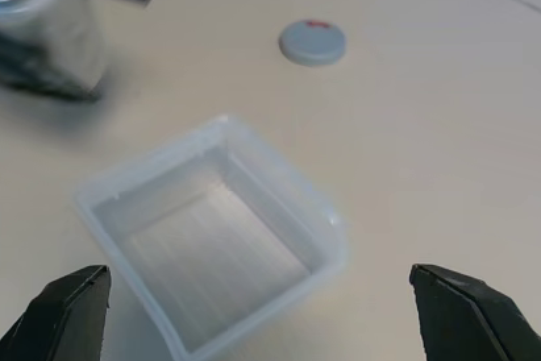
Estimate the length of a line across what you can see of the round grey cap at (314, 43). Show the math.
Real size ~ 5.1 cm
Edges: (278, 43), (345, 43)
Apparent size = 345 - 278 = 67 px
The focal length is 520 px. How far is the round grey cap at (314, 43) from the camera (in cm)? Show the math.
Depth = focal length * real size / apparent size = 520 * 5.1 / 67 = 39.6 cm
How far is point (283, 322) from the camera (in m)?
0.261
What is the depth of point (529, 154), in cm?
32.5
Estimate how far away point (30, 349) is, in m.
0.087
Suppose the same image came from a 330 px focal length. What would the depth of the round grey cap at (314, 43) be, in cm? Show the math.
Depth = focal length * real size / apparent size = 330 * 5.1 / 67 = 25.1 cm
